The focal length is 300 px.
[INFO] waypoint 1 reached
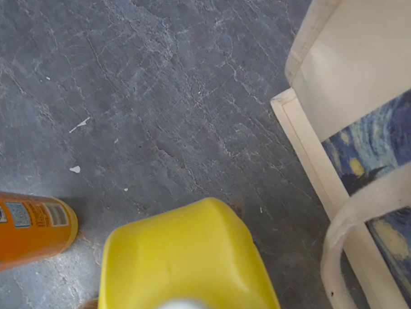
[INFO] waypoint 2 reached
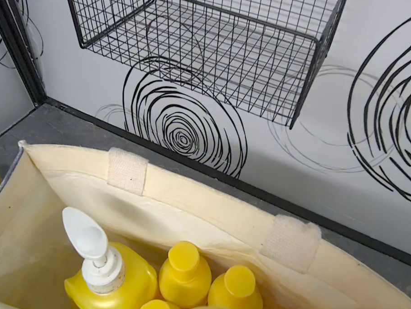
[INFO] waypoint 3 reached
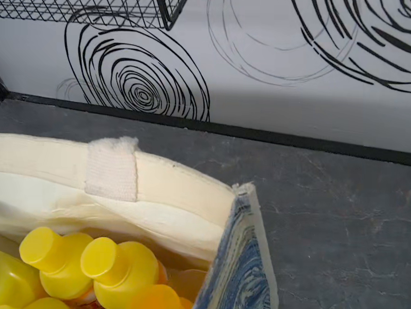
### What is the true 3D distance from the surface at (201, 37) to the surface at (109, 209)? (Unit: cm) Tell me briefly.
Around 33.9 cm, point to point.

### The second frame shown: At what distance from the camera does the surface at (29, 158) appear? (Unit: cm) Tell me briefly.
29.6 cm.

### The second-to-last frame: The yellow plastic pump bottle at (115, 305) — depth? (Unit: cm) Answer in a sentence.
I'd estimate 26.4 cm.

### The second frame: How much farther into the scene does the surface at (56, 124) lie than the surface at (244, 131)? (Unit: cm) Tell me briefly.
14.1 cm, approximately.

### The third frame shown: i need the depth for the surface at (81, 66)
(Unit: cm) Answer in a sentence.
It's 64.5 cm away.

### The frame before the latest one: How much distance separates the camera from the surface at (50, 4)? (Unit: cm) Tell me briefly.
Looks like 65.3 cm.

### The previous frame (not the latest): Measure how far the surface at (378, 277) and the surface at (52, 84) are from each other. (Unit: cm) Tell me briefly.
Approximately 83.4 cm.

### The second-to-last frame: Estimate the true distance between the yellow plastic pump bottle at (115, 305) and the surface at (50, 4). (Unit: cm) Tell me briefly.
Looks like 61.7 cm.

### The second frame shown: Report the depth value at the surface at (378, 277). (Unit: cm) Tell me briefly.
Roughly 21.1 cm from the viewpoint.

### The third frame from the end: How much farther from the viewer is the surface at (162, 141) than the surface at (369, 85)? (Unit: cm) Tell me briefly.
Roughly 16.8 cm.

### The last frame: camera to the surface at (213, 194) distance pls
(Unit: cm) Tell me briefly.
Close to 17.9 cm.

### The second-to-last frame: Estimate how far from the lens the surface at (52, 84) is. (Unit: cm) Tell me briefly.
Around 81.0 cm.

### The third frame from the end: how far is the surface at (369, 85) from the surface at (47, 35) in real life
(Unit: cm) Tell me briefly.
Estimated: 32.9 cm.

